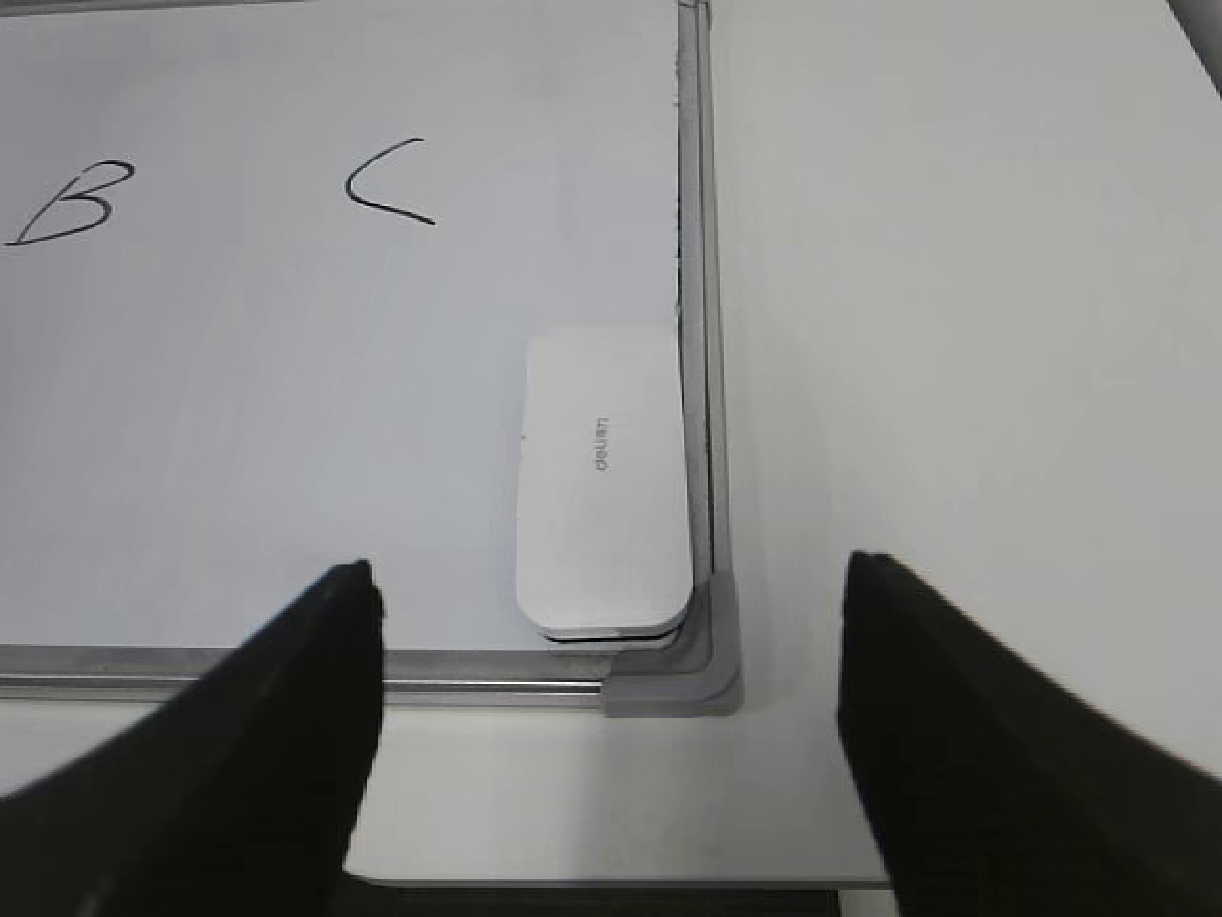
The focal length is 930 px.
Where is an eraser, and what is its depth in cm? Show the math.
Pixel: (602, 478)
Endpoints: (518, 484), (686, 476)
Apparent size = sqrt((686 - 518)^2 + (484 - 476)^2) = 168 px
True size: about 6.3 cm
Distance from the camera = focal length * true size / apparent size = 930 * 6.3 / 168 = 34.9 cm
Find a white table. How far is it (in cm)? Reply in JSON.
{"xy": [955, 287], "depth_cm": 42.9}
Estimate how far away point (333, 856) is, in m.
0.103
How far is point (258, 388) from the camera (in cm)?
41.3
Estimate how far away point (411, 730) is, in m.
0.327
